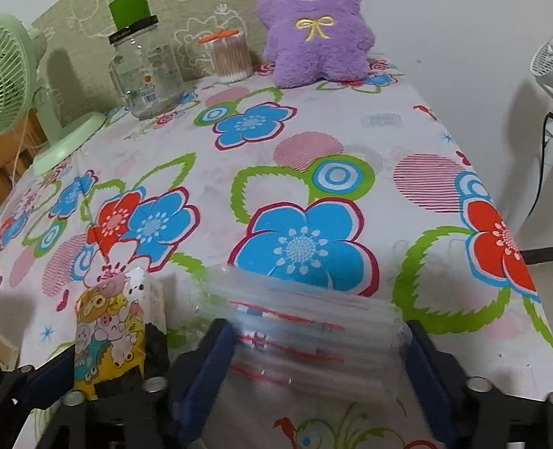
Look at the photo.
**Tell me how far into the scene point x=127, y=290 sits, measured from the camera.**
13.4 cm

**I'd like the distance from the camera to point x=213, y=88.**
40.5 cm

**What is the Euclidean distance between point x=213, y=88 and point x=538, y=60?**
51.4 cm

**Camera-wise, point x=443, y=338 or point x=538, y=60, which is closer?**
Point x=443, y=338

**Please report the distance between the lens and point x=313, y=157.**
21.9 cm

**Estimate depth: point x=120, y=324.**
12.1 cm

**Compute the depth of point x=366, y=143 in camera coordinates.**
22.1 cm

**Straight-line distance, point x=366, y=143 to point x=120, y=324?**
20.6 cm

